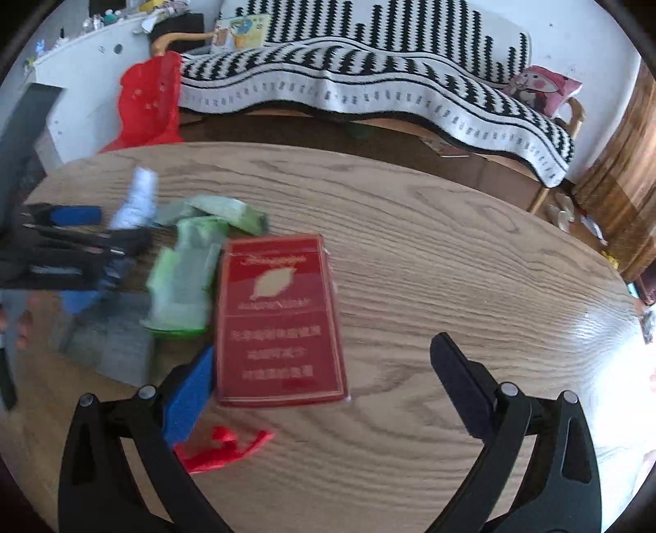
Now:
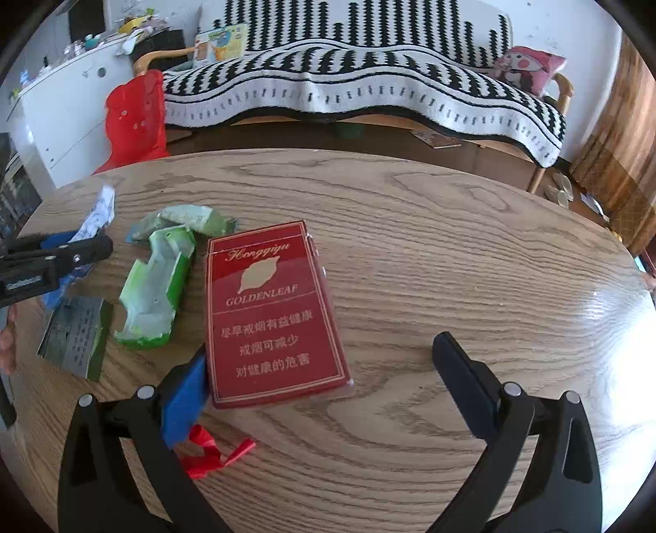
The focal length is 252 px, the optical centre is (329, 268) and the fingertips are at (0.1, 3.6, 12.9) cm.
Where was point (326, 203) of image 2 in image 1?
[354, 210]
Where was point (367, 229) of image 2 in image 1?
[391, 238]
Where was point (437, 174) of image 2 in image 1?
[454, 190]
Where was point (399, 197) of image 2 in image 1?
[421, 211]
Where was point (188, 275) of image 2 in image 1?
[217, 269]
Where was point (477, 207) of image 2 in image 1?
[489, 227]
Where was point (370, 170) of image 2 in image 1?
[394, 181]
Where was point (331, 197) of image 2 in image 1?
[359, 203]
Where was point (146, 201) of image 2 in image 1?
[167, 186]
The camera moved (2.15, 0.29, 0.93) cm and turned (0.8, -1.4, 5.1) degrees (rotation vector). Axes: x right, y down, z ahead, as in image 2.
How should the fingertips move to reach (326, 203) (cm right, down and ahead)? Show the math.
Same point in image 1: (354, 210)
Lens distortion: small
Without the rotation = (354, 210) rotated by (-0.8, 1.4, -5.1) degrees = (355, 211)
Disparity in x = 355 - 326 = 29 px
Pixels from centre = 355 - 329 = 26 px
Depth = (focal length · move right - pixels from centre · move ahead) / disparity = (252 · 2.15 - 26 · 0.93) / 29 = (541.8 - 24.18) / 29 = 517.62 / 29 = 17.8 cm
Right of the camera = (x - centre x) · depth / focal length = (326 - 329) · 17.8 / 252 = -0.2 cm
Down from the camera = (y - centre y) · depth / focal length = (203 - 268) · 17.8 / 252 = -4.6 cm
From the fingertips = (right, down, depth) - fingertips = (-0.2, -4.6, 17.8) - (0.1, 3.6, 12.9) = (-0.3, -8.2, 4.9) cm
Between the fingers? no
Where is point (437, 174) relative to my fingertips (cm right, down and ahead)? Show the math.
Same point in image 1: (454, 190)
Lens distortion: too large to triangulate
Depth ≈ 20.1 cm
Right of the camera ≈ 9.7 cm
Down from the camera ≈ -8.6 cm
From the fingertips = (right, down, depth) - fingertips = (9.7, -8.6, 20.1) - (0.1, 3.6, 12.9) = (9.6, -12.2, 7.2) cm
Between the fingers? no
